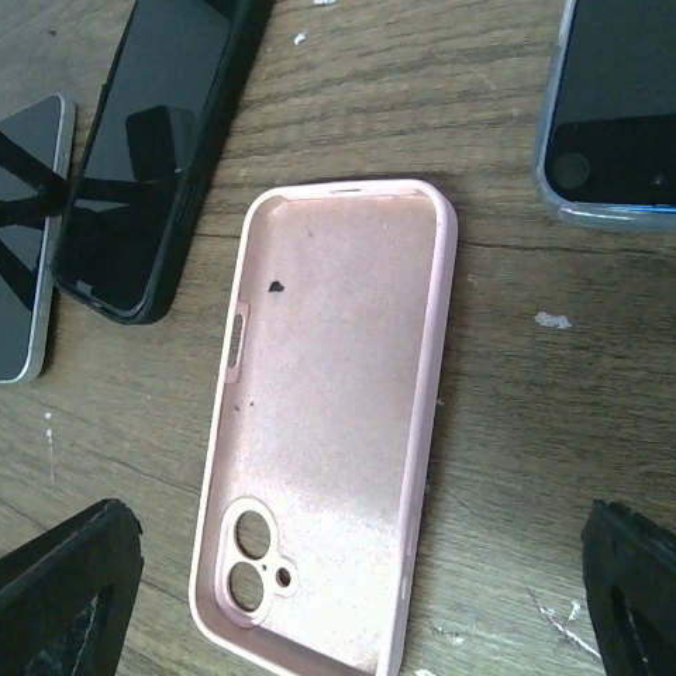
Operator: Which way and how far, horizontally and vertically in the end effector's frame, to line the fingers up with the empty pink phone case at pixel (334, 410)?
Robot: 0.8 centimeters left, 2.4 centimeters down.
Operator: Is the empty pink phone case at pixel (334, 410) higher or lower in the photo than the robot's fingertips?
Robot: Higher.
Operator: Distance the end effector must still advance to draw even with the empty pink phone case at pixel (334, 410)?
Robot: Roughly 7.8 centimeters.
